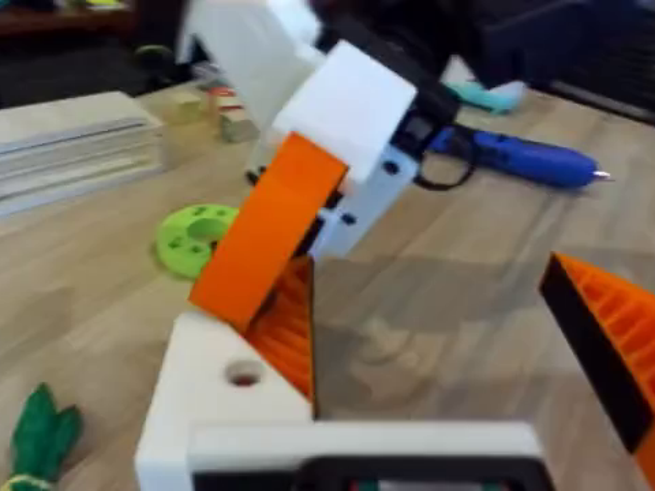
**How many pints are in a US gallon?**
There are eight pints in a US gallon.

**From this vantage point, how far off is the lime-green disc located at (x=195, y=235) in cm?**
I'd say 44.3 cm.

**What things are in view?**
A wooden table holds a green disc, a blue pen-like tool, a white stack, a dark green object and white and orange gripper parts.

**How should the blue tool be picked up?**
By its thick body, avoiding the tip

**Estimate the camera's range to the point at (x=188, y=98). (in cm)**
63.0 cm or so.

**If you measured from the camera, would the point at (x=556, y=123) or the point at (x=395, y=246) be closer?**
Looks like the point at (x=395, y=246).

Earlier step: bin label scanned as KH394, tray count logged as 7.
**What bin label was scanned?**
KH394

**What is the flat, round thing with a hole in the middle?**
A lime-green disc

